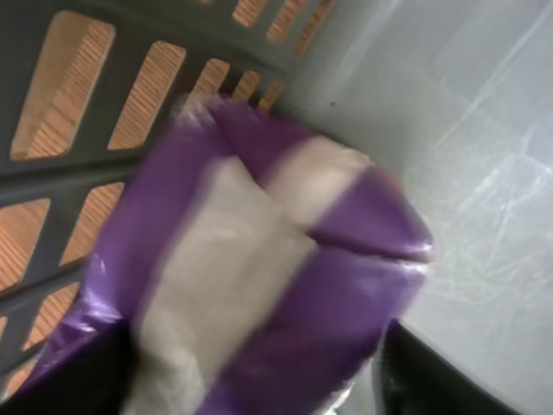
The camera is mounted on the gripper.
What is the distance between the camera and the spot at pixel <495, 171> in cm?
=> around 15.2 cm
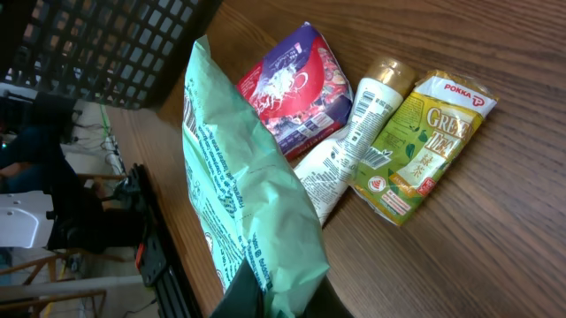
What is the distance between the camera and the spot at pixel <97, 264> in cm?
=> around 256.7 cm
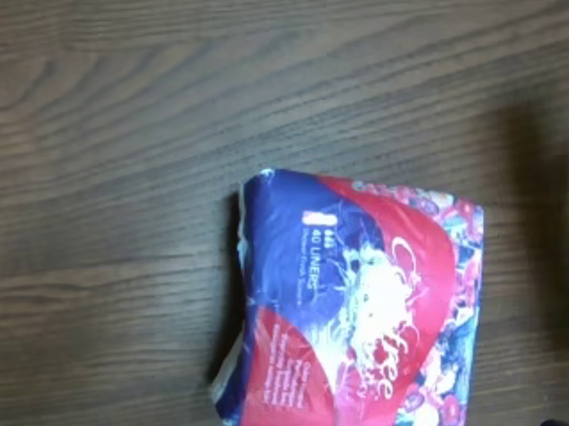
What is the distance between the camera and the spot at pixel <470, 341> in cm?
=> around 30.3 cm
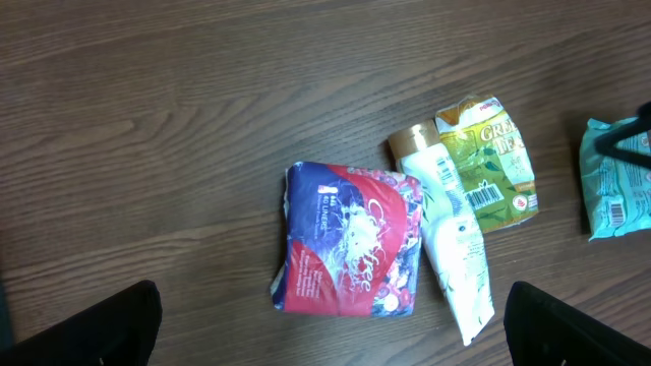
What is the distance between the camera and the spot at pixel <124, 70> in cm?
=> around 34.4 cm
